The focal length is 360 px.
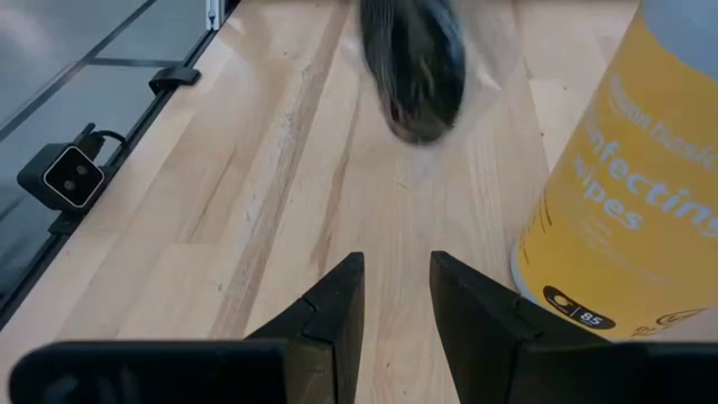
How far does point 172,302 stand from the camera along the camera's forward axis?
0.28 m

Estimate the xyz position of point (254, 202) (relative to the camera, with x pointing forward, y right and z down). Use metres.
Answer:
(0.330, -0.097, 0.000)

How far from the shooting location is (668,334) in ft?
0.79

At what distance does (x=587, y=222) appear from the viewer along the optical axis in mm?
176

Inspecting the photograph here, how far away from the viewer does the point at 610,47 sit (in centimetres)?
44.2

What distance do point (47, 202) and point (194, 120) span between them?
0.515 ft

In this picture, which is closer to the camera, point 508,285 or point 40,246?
point 508,285

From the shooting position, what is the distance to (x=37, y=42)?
2134 millimetres

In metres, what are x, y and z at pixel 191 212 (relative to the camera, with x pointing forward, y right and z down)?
(0.327, -0.153, 0.009)

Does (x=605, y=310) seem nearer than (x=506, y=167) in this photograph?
Yes

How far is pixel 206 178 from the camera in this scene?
0.35 m

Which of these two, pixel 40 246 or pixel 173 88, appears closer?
pixel 40 246

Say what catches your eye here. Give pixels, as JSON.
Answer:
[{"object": "packet", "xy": [414, 62]}]

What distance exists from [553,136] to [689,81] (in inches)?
10.13

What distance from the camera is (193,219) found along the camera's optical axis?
0.32 metres

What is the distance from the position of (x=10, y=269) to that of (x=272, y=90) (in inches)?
11.69

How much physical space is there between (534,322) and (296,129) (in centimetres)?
35.2

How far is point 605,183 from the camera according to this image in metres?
0.16
